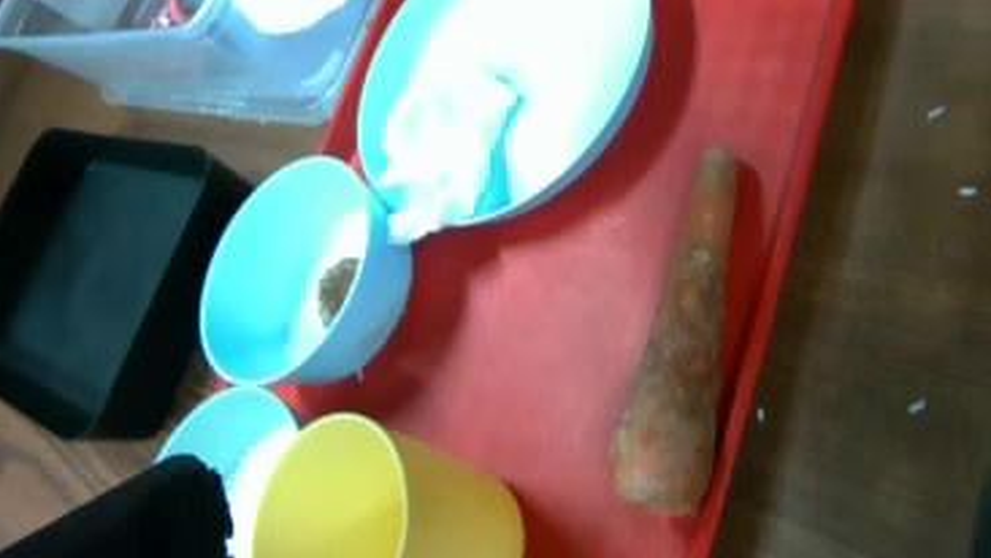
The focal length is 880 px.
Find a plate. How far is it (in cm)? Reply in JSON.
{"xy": [529, 4], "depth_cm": 48.0}
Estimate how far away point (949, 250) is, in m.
0.31
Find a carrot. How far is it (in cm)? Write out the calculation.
Pixel: (667, 426)
Edges: (658, 512), (683, 218)
Apparent size = sqrt((683 - 658)^2 + (512 - 218)^2) = 295 px
Actual size ≈ 11.2 cm
Depth = focal length * actual size / apparent size = 880 * 11.2 / 295 = 33.4 cm
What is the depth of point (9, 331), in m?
0.65
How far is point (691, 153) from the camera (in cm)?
38.6
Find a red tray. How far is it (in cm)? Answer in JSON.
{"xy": [504, 367], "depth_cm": 39.2}
